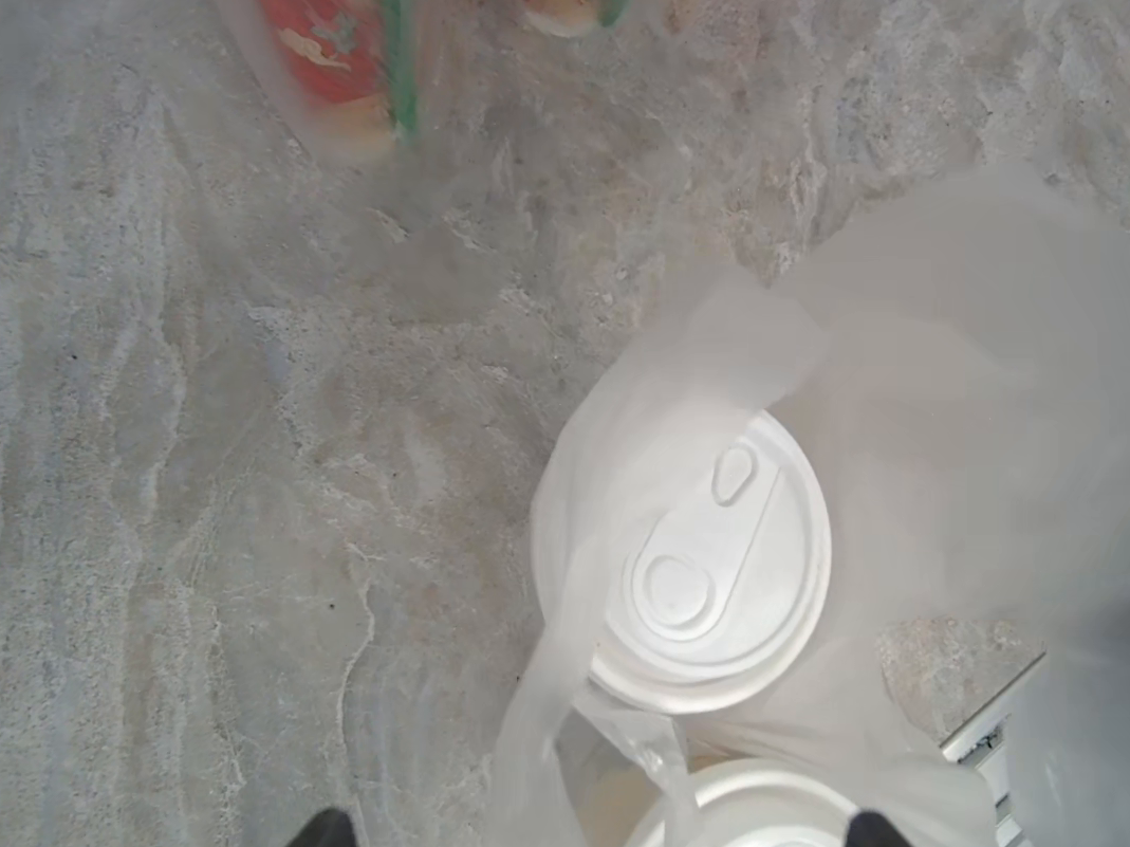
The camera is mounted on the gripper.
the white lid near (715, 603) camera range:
19 cm
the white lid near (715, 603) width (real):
5 cm
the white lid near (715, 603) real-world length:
8 cm
